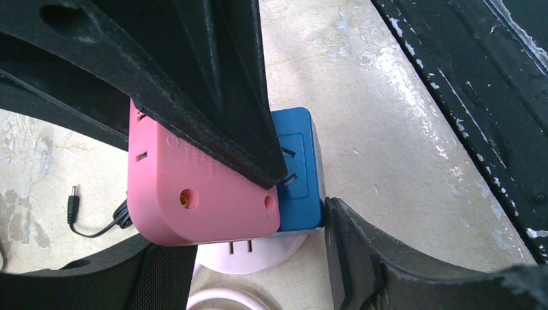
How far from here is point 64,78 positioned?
8.3 cm

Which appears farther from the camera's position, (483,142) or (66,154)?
(66,154)

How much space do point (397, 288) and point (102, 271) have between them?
0.222ft

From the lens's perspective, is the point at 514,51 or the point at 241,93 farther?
the point at 514,51

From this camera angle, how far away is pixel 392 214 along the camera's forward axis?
0.646 ft

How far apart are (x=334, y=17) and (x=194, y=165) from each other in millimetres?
212

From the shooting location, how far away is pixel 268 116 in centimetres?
10.9

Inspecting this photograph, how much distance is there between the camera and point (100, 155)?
29.5cm

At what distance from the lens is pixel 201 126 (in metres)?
0.083

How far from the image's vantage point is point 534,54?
185mm

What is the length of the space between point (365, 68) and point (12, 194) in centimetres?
37.9

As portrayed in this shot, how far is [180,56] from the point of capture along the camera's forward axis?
0.260ft

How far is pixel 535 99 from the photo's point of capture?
181mm

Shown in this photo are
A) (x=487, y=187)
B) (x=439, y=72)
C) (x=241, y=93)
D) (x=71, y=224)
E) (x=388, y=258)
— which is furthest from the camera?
(x=71, y=224)

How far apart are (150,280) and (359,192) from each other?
6.09 inches

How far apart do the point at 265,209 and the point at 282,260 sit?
111 mm

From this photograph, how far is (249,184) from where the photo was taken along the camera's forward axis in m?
0.107

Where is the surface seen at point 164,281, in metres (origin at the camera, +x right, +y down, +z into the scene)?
(-0.036, 0.042, 0.098)

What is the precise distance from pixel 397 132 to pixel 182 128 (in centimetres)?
16.9

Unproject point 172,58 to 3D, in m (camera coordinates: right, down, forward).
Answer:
(-0.026, -0.025, 0.076)

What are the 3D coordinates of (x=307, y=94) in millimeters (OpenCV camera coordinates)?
(27, -49, 238)

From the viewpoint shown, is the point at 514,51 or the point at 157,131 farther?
the point at 514,51

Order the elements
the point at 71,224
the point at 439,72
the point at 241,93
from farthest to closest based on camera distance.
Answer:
1. the point at 71,224
2. the point at 439,72
3. the point at 241,93
